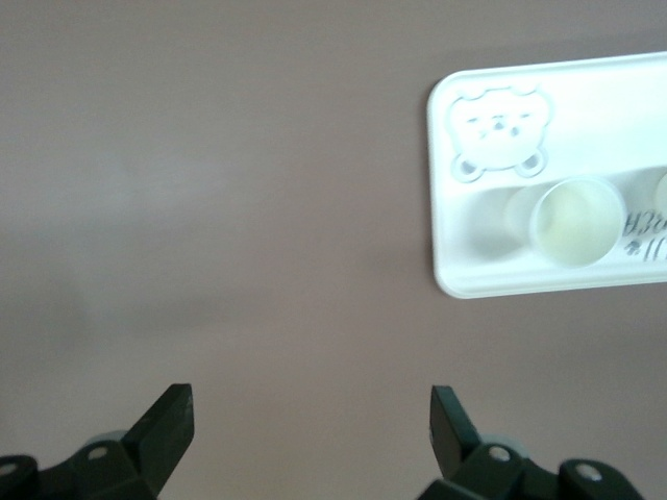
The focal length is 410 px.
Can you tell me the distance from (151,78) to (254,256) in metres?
0.200

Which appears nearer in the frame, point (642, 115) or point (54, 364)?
point (642, 115)

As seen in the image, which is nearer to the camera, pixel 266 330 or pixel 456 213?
pixel 456 213

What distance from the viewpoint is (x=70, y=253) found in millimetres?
424

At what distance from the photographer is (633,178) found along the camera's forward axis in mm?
402

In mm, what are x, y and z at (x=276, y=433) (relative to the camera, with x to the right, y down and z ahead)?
(-69, 206, 462)

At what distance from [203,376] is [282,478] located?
156 mm

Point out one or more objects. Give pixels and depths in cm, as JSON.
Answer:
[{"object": "tray", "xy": [585, 103], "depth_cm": 38.8}]

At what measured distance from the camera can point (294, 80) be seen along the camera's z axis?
0.388 m

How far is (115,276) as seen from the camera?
1.406 feet

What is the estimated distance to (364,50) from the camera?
0.382 m

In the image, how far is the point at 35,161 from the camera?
1.331 feet

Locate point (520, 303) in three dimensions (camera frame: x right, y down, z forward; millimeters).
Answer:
(196, 52, 429)

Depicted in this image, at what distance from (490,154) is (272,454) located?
0.408 m

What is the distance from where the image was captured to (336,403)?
0.454m

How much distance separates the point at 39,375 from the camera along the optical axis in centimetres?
45.2

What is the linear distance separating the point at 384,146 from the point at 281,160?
0.336 feet

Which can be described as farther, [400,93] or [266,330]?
[266,330]
